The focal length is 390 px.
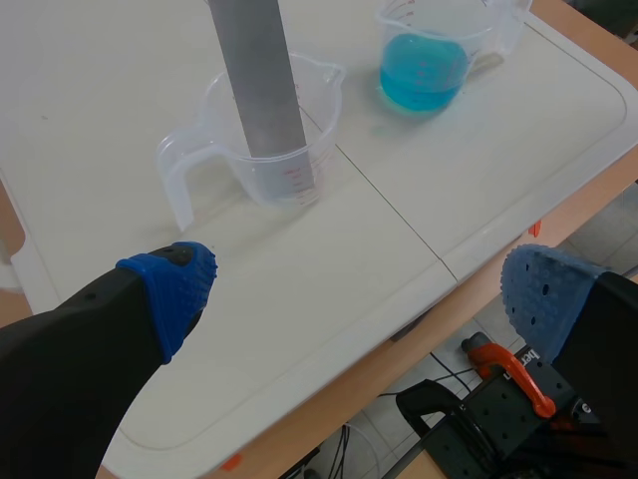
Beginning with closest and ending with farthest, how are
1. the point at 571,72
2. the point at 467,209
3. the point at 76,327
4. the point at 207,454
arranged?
the point at 76,327 < the point at 207,454 < the point at 467,209 < the point at 571,72

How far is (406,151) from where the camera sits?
0.34 metres

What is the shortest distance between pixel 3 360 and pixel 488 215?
1.041 feet

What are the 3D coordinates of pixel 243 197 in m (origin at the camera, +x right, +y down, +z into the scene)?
(-0.066, -0.042, 0.329)

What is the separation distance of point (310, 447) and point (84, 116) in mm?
418

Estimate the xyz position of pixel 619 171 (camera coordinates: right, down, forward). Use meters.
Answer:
(0.455, -0.117, 0.594)

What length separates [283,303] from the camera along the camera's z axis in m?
0.29

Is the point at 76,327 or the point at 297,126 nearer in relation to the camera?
the point at 76,327

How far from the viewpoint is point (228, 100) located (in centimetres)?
29.3

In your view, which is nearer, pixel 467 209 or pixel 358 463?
pixel 467 209

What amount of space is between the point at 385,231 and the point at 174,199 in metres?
0.16

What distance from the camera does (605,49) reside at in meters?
0.69

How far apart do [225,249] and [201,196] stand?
0.06m

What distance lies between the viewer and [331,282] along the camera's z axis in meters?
0.30

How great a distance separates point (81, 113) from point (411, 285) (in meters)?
0.34

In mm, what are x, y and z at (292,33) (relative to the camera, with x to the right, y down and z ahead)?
(-31, -220, 400)

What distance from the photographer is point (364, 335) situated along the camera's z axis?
27.9 cm

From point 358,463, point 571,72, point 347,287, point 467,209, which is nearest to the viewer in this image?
point 347,287

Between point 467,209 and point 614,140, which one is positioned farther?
point 614,140

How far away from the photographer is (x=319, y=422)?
0.46 m

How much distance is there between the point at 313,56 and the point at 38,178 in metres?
0.27

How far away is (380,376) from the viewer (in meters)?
0.47

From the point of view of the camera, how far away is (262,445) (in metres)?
0.45
